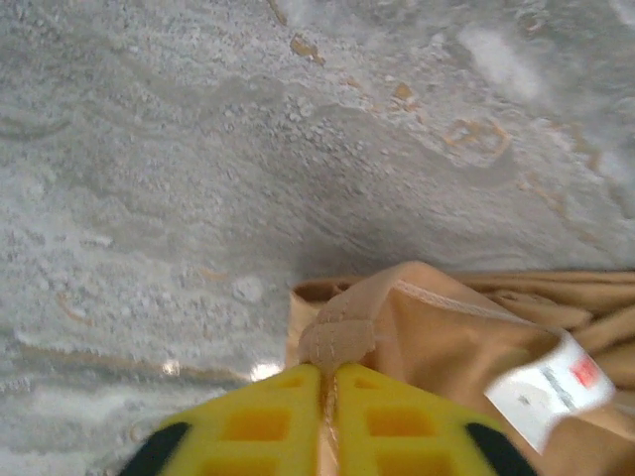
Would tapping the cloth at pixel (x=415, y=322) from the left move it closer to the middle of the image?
No
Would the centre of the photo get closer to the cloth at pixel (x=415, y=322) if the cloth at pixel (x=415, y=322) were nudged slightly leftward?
Yes
